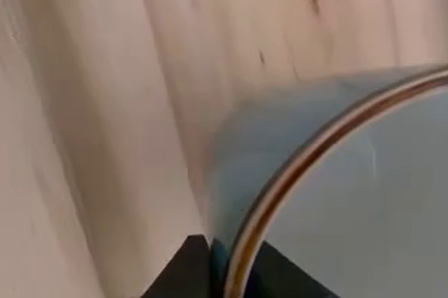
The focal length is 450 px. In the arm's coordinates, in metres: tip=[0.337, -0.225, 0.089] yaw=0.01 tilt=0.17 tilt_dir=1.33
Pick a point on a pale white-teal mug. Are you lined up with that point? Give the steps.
Pale white-teal mug: at (398, 216)
Where the gripper would land: (199, 178)
Gap right in the picture ≈ 0.049 m
Gap up in the picture ≈ 0.005 m (measured parallel to the ground, though from here the point appears below the landing spot)
Picture right, in the arm's axes = (cos(yaw), sin(yaw)) = (cos(0.01), sin(0.01)) = (1.000, 0.010)
Picture up, in the arm's axes = (-sin(yaw), cos(yaw)) = (-0.010, 1.000)
Move = gap right × picture right + gap up × picture up = 0.049 × (1.000, 0.010) + 0.005 × (-0.010, 1.000) = (0.049, 0.005) m
Goal = tip + move = (0.337, -0.225) + (0.049, 0.005) = (0.386, -0.220) m
Length of the move = √(0.049² + 0.005²) = 0.049 m
Lined up (within 0.02 m)? 0.049 ≥ 0.02, so no
